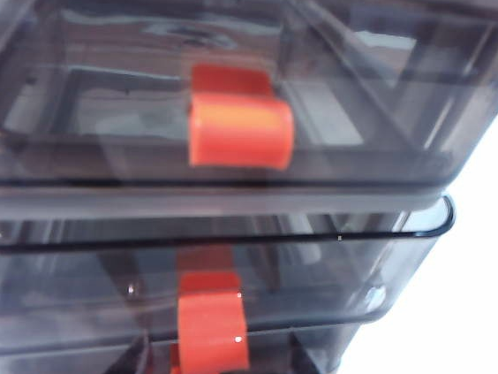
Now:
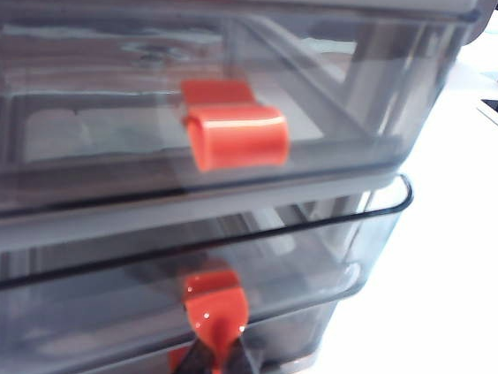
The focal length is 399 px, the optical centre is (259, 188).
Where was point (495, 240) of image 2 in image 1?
out of view
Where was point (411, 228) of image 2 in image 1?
[456, 242]
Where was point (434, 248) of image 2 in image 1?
[482, 265]
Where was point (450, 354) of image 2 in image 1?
out of view
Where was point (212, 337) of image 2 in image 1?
moved
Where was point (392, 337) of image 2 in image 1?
[446, 361]
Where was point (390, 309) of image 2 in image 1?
[442, 331]
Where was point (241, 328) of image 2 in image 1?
moved
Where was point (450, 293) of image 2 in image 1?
out of view
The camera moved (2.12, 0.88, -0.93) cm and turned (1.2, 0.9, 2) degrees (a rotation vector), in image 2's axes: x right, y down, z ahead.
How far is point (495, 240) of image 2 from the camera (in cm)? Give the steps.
Match in image 1: out of view, so can't triangulate
Estimated depth ≈ 26.4 cm
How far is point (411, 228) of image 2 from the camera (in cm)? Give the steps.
Match in image 1: (456, 242)
Lens distortion: small
With the camera's turn undone = (456, 242) rotated by (-1.2, -0.9, -2) degrees = (451, 243)
Shift in x = 451 - 411 = 40 px
Pixels from centre = 451 - 259 = 192 px
Depth = (focal length × move right - pixels from centre × move ahead) / shift = (399 × 2.12 - 192 × (-0.93)) / 40 = (845.88 - (-178.56)) / 40 = 1024.44 / 40 = 25.6 cm
